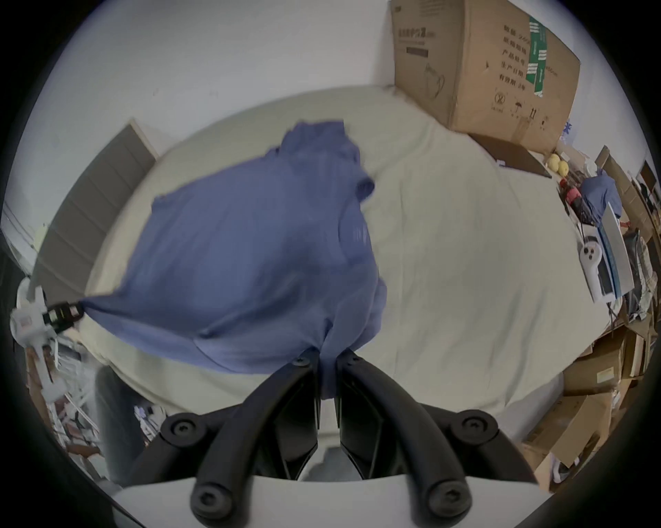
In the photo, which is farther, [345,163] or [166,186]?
[166,186]

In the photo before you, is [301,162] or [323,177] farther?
[301,162]

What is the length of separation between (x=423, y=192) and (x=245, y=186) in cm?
35.1

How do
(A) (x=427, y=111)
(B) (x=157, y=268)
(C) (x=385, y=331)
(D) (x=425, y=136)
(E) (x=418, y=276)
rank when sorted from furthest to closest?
(A) (x=427, y=111) → (D) (x=425, y=136) → (B) (x=157, y=268) → (E) (x=418, y=276) → (C) (x=385, y=331)

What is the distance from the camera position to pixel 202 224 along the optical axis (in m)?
0.339

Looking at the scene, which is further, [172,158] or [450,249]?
[172,158]

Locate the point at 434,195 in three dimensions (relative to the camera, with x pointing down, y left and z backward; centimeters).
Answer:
(-12.0, -18.0, -29.5)

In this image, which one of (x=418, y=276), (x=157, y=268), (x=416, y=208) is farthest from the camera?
(x=157, y=268)

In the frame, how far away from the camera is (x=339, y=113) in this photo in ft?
1.641

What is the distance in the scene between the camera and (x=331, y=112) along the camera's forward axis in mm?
513

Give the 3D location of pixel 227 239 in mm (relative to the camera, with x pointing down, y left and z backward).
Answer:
(-43, 179, -308)

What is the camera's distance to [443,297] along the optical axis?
222mm

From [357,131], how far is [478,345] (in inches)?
20.27

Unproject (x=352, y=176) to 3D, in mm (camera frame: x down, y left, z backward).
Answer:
(-153, -37, -314)

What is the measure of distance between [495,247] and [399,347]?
0.222m

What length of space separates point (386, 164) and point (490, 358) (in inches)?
14.57

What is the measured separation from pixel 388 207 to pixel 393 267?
105 mm

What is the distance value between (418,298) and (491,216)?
0.719 ft

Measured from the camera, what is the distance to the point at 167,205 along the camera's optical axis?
41.9 centimetres

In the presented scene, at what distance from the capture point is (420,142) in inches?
14.76

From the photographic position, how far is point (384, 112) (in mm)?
476

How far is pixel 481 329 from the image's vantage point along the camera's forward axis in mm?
194

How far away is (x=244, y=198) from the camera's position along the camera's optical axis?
0.352 metres
